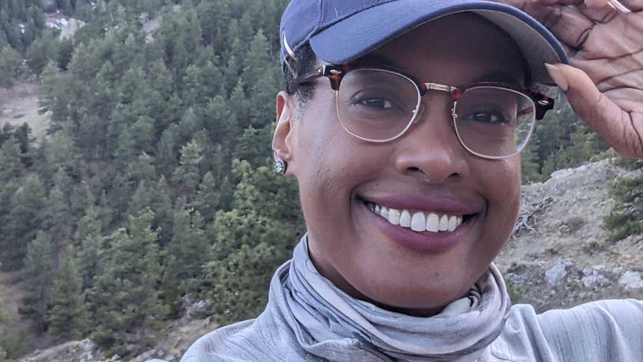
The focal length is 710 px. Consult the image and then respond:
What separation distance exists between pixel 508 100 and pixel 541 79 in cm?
13

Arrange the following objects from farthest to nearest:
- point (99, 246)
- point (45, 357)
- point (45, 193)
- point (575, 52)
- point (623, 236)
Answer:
point (45, 193) → point (99, 246) → point (45, 357) → point (623, 236) → point (575, 52)

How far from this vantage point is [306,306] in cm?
179

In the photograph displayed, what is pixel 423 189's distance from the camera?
5.44 feet

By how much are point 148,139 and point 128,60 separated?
1434 cm

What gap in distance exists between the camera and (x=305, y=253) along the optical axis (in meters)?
1.89

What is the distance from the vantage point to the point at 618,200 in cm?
1933

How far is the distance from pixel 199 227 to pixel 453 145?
31022mm

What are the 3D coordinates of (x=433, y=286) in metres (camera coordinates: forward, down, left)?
(1.71, 0.25, -0.27)

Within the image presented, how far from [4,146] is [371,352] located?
50.9 metres

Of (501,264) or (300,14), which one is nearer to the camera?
(300,14)

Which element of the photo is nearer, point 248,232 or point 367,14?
point 367,14

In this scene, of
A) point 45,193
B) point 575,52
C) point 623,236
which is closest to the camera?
point 575,52

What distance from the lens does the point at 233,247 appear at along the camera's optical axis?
20.7m

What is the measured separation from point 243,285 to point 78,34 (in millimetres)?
62651

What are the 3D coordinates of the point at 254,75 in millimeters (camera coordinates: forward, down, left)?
(47384, -6961, 4476)

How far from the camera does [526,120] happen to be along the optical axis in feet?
6.12

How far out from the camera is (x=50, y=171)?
151 feet

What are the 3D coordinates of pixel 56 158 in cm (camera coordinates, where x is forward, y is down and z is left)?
(4642, -148, 1727)

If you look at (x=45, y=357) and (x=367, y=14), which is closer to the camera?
(x=367, y=14)

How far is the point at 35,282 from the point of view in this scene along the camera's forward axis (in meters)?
34.4

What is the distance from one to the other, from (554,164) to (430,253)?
3221 centimetres

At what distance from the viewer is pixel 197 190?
39984mm
